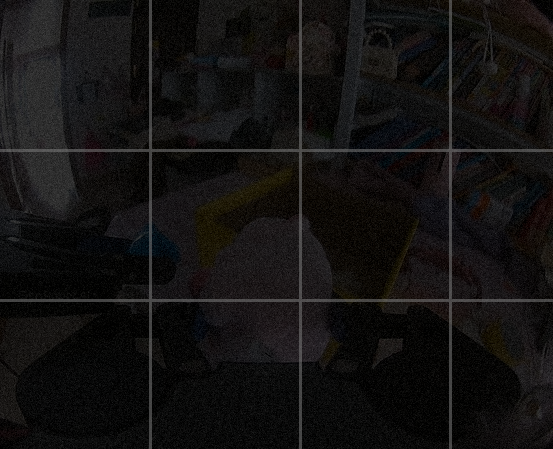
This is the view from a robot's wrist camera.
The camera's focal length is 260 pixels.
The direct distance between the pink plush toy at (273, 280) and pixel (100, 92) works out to 2688 mm.
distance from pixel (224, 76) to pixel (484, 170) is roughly 1215 mm
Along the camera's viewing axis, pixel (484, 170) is 514 mm out.
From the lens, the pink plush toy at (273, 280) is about 102 mm away.
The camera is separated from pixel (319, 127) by 900 mm.
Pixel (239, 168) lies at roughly 707 mm from the camera.
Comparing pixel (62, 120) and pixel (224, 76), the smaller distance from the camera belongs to pixel (224, 76).
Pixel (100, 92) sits 1805 mm from the camera.
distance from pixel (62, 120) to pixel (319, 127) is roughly 2311 mm
